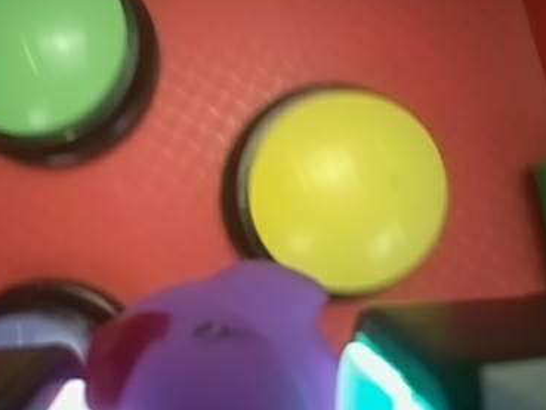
Pixel <438, 256> sits 215 millimetres from the camera.
The range from the camera to pixel <364, 36> is 213 millimetres.
From the viewpoint of this photo, pixel <51, 135> is 172 millimetres away.
In this image, the depth of pixel <120, 74> is roughly 175 millimetres.
Between pixel <275, 234> and pixel <187, 148>, the nearer to the camera turns out to be pixel <275, 234>.
The real-world distance between pixel <187, 64> and pixel <187, 148> is approximately 36 millimetres.
